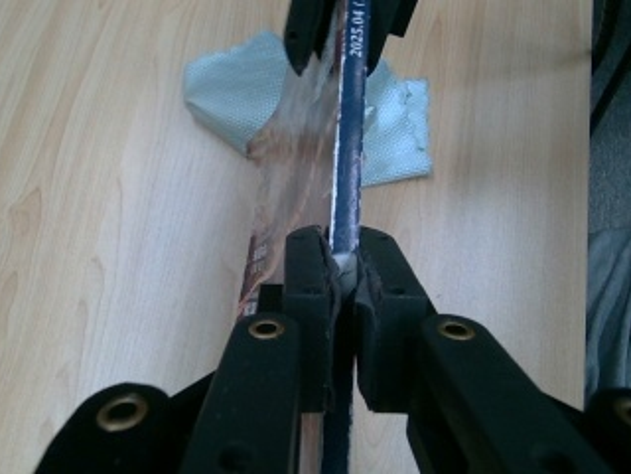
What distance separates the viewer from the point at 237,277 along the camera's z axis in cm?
31.4

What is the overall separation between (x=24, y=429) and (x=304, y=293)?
31.1 cm

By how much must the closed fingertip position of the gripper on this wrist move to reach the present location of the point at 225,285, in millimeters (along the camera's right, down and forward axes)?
(-71, 29, 199)

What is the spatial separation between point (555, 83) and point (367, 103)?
0.16 m

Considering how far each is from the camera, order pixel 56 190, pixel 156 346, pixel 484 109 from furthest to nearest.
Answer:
1. pixel 484 109
2. pixel 56 190
3. pixel 156 346

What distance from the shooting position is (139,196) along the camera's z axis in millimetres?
326

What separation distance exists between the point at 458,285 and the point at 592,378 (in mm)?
158

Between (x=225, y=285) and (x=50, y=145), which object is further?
(x=50, y=145)

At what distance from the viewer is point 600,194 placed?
98.4cm

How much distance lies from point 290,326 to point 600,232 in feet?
1.47

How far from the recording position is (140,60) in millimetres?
354

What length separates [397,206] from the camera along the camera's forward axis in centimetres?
33.1

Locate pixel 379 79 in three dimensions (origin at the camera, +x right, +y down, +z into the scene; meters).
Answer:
(0.051, -0.125, 0.343)

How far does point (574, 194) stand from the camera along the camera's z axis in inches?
13.28

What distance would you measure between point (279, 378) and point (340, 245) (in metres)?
0.04

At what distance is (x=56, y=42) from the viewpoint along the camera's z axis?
0.36 m

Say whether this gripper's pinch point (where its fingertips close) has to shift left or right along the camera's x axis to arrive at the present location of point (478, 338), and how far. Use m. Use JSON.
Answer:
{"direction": "right", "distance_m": 0.022}

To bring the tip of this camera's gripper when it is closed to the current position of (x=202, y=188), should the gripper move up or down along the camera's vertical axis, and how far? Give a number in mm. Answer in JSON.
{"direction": "up", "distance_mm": 44}

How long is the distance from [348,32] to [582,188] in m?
0.32

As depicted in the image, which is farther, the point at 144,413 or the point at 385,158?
the point at 385,158

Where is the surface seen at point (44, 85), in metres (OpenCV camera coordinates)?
(-0.229, -0.128, 0.346)

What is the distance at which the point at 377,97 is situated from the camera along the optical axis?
340mm

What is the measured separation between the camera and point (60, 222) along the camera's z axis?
0.32 m

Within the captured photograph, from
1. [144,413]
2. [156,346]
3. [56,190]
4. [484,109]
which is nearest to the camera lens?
[144,413]

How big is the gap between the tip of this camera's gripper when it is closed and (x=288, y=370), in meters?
0.05

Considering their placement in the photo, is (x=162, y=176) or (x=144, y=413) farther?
(x=162, y=176)

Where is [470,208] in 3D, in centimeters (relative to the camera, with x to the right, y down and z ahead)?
(11.8, -2.2, 33.2)
